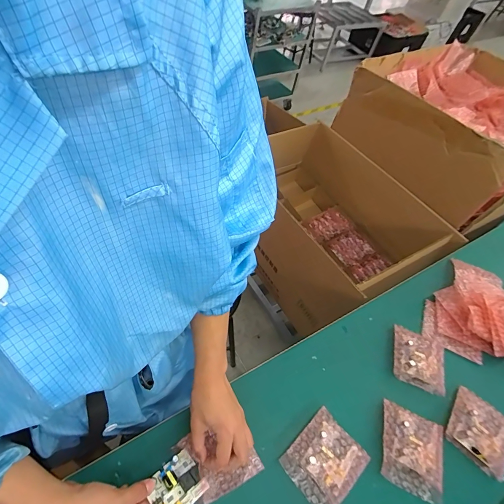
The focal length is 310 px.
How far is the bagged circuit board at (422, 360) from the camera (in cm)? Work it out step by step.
Edge pixels: (395, 324), (443, 395)
True span ~ 16.6 cm
Span in the image = sqrt((443 - 395)**2 + (395 - 324)**2) = 86 px
Depth = focal length * true span / span in the image = 310 * 16.6 / 86 = 59.8 cm
